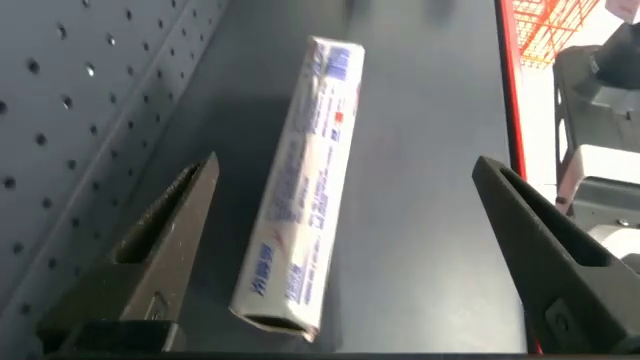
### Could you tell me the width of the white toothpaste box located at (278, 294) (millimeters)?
42

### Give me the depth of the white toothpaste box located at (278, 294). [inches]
6.1

